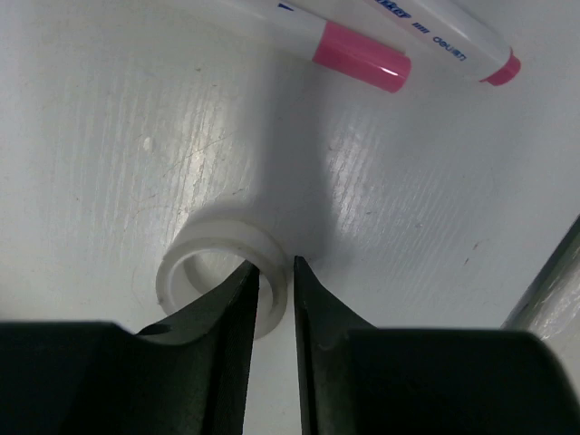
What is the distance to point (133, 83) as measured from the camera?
0.120 metres

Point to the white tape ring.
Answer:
(195,263)

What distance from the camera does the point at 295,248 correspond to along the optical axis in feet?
0.479

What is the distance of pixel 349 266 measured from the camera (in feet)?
0.490

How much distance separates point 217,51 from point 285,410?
0.173 m

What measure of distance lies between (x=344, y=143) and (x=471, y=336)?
0.102 meters

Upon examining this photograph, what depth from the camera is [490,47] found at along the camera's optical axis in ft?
0.358

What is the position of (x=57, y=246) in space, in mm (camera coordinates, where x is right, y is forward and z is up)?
(-97, 148, -11)

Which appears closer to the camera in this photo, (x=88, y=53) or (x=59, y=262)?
(x=88, y=53)

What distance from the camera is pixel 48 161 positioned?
13.2 centimetres

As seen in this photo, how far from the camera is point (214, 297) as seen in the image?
0.102 meters

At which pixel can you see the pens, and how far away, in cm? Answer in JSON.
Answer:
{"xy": [362, 59], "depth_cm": 11.3}

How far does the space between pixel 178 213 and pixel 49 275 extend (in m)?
0.068

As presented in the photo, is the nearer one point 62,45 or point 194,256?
point 62,45

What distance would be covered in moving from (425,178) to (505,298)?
0.070 metres

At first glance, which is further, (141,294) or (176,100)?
(141,294)

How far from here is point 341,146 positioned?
0.128 metres

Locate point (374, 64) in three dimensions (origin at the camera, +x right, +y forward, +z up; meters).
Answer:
(0.028, 0.113, 0.050)

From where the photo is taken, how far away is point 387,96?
121mm
